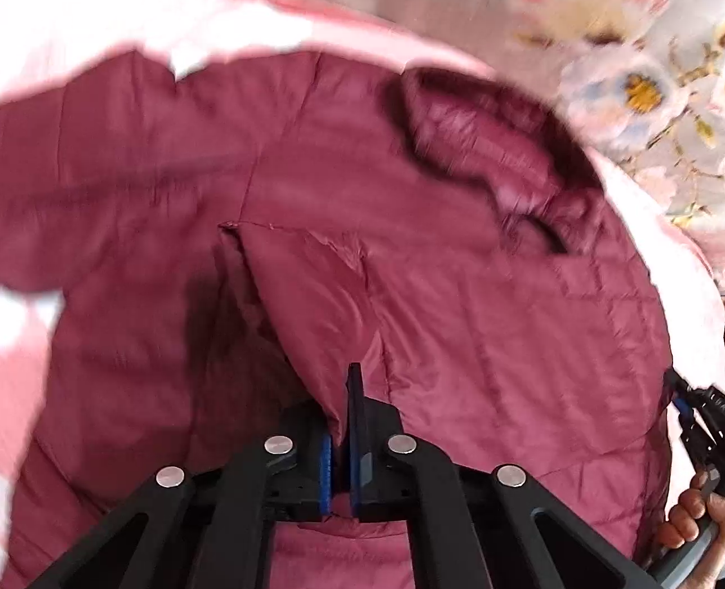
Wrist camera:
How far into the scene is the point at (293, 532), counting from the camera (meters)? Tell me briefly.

Measured from the camera, the point at (293, 532) is 0.112 meters away.

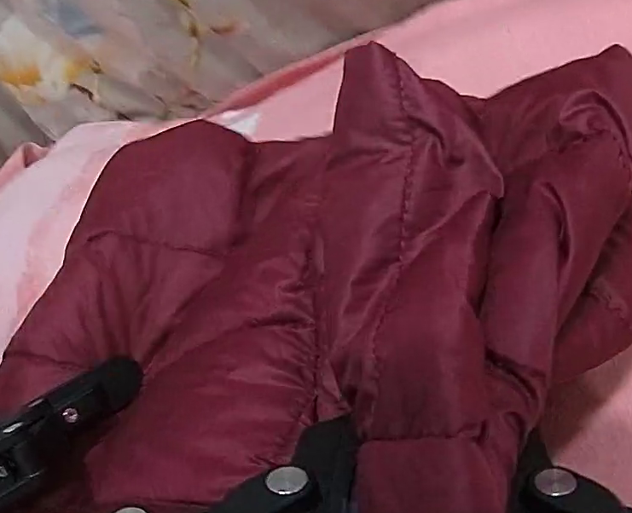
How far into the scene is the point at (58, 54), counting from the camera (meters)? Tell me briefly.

Measured from the camera, the point at (58, 54) is 0.531 meters away.

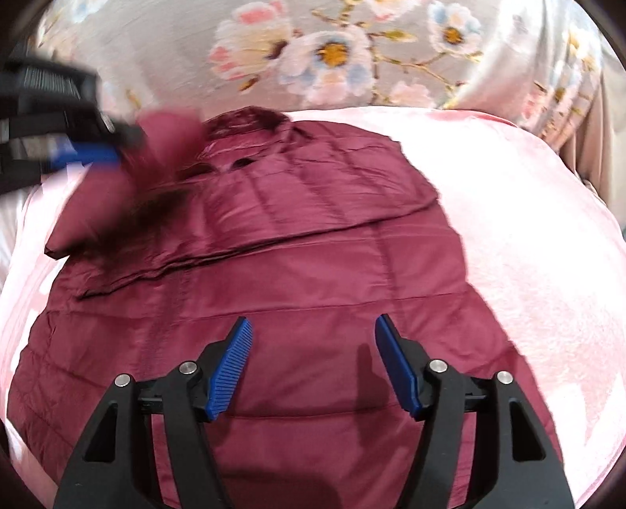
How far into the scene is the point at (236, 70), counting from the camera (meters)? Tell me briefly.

Measured from the camera, the point at (236, 70) is 0.387 meters away.

